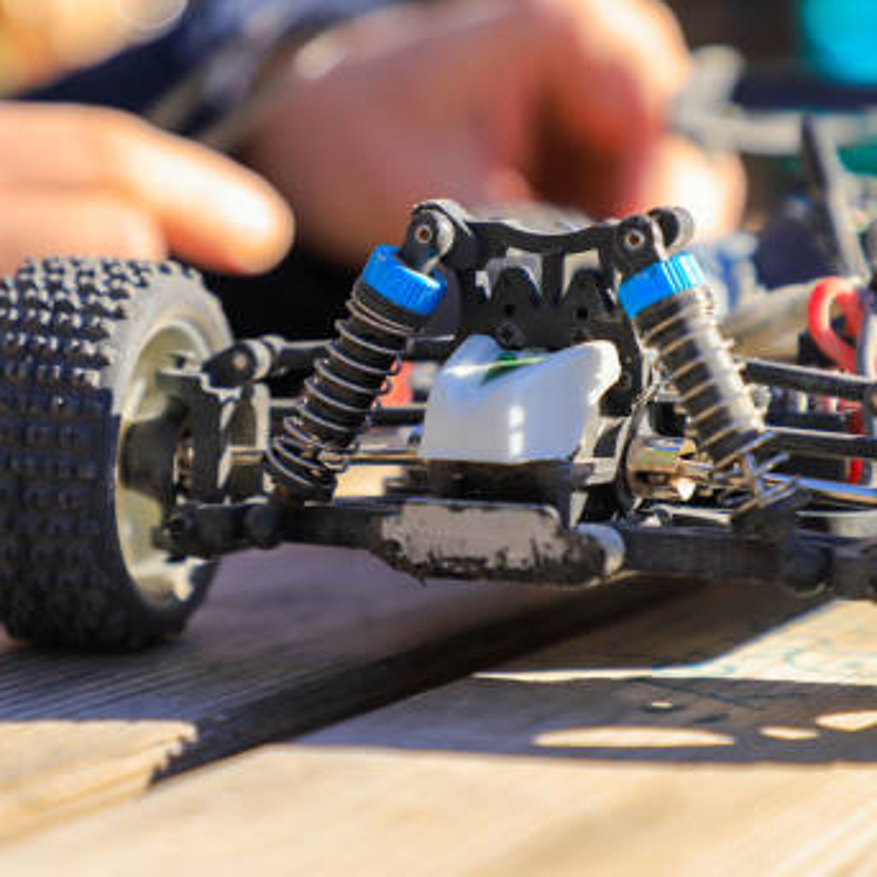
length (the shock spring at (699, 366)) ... 2 inches.
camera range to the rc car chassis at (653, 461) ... 17 inches.
